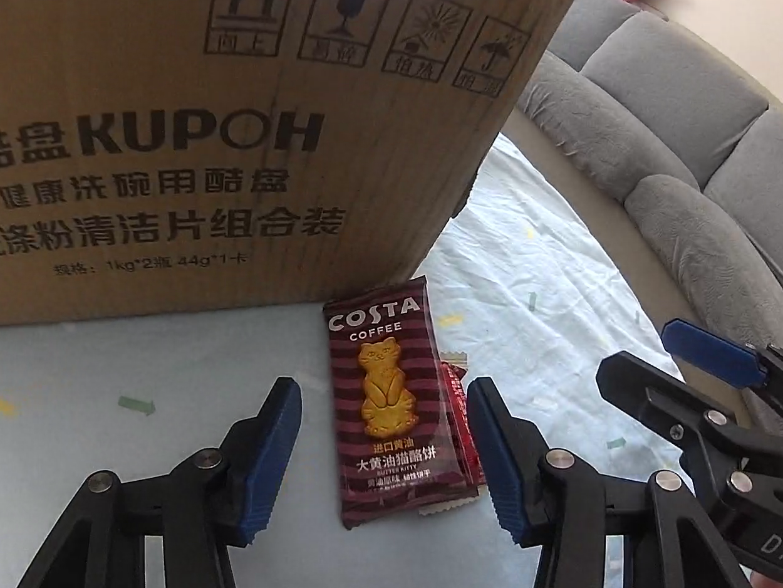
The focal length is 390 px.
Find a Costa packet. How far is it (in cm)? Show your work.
Position in the image: (389, 406)
Opposite edges: (335, 415), (446, 387)
Apparent size = √((446 − 335)² + (415 − 387)²) = 114 px
Physical size ≈ 4.1 cm
Depth = focal length × physical size / apparent size = 390 × 4.1 / 114 = 14.0 cm
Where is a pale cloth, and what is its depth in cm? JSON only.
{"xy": [76, 424], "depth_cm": 9.9}
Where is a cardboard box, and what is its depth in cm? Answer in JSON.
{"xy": [169, 111], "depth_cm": 7.3}
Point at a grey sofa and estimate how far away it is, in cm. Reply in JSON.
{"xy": [701, 162], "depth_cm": 92.7}
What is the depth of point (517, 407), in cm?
16.4
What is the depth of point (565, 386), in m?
0.181
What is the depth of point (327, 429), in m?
0.134
